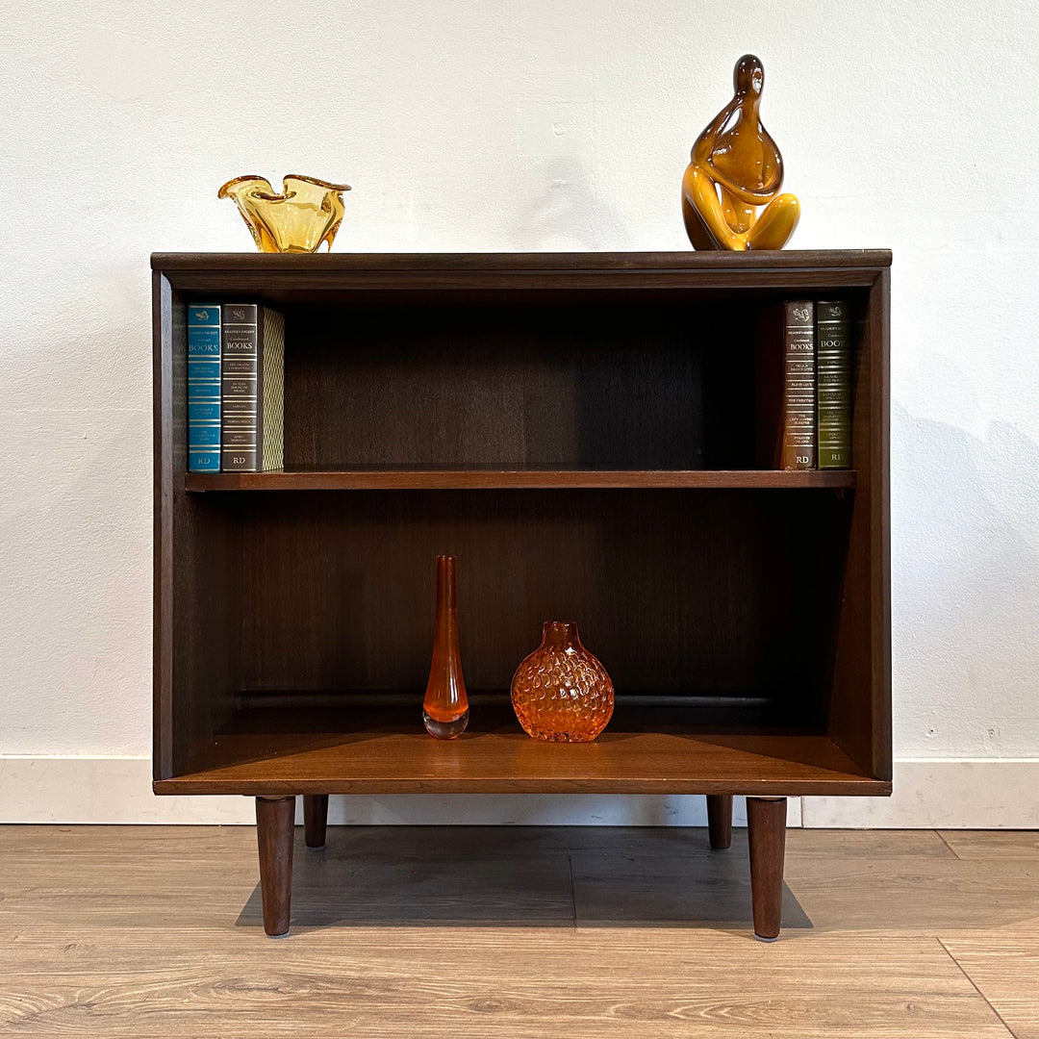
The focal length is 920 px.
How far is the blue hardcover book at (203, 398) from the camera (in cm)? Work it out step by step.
Endpoints: (204, 303), (203, 473)
Actual size ≈ 20.9 cm
Size in the image = √((204 − 203)² + (473 − 303)²) = 170 px
Distance from the camera = focal length × actual size / size in the image = 920 × 20.9 / 170 = 113.1 cm
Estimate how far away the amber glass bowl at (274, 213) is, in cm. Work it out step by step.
Endpoints: (219, 189), (350, 189)
Actual size ≈ 16.9 cm
Size in the image = 350 − 219 = 131 px
Distance from the camera = focal length × actual size / size in the image = 920 × 16.9 / 131 = 118.7 cm
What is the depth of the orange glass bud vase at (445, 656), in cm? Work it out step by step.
Endpoints: (446, 555), (445, 739)
Actual size ≈ 24.5 cm
Size in the image = √((446 − 445)² + (739 − 555)²) = 184 px
Distance from the camera = focal length × actual size / size in the image = 920 × 24.5 / 184 = 122.5 cm
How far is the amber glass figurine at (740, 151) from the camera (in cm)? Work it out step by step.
Endpoints: (736, 64), (784, 246)
Actual size ≈ 24.0 cm
Size in the image = √((784 − 736)² + (246 − 64)²) = 188 px
Distance from the camera = focal length × actual size / size in the image = 920 × 24.0 / 188 = 117.4 cm
